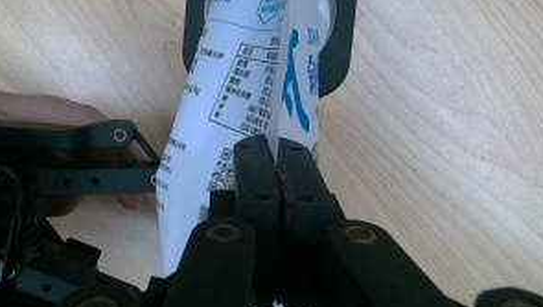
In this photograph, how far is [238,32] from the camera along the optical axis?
0.405 ft

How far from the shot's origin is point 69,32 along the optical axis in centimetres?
25.2

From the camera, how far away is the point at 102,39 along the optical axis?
253mm

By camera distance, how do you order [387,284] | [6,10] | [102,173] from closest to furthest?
[387,284]
[102,173]
[6,10]

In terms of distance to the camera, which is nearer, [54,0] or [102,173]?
[102,173]

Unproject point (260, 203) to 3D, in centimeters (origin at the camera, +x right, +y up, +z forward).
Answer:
(-0.2, -1.0, 7.8)

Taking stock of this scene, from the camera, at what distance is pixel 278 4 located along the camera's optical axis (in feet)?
0.390

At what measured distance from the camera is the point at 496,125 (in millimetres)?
260

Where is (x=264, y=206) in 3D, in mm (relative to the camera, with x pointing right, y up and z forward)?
(-2, -10, 79)

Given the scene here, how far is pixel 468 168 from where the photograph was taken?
261 mm

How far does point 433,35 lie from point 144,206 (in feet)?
0.698

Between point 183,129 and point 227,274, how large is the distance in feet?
0.259

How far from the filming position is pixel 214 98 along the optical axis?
0.126 metres

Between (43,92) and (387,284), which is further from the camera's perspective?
(43,92)

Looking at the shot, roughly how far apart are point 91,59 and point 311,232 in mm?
228

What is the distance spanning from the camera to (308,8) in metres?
0.124

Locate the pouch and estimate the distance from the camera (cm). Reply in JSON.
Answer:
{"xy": [251, 74], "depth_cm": 12.4}

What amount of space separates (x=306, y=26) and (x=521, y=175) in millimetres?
207
